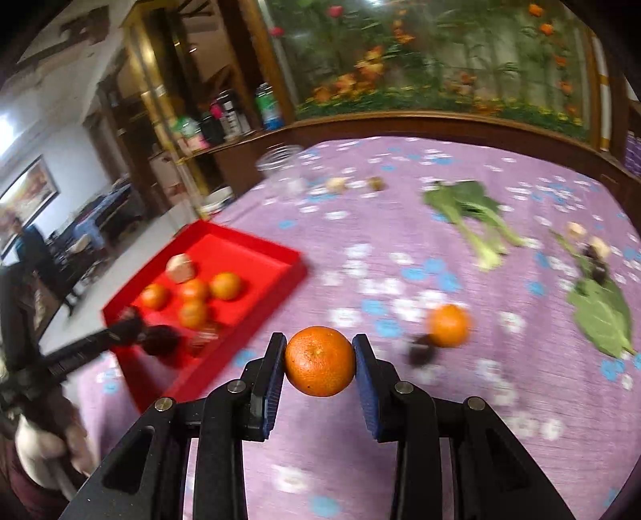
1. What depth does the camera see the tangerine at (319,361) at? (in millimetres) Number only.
100
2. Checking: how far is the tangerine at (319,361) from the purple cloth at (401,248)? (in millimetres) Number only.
206
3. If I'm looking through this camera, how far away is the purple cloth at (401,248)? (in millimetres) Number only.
270
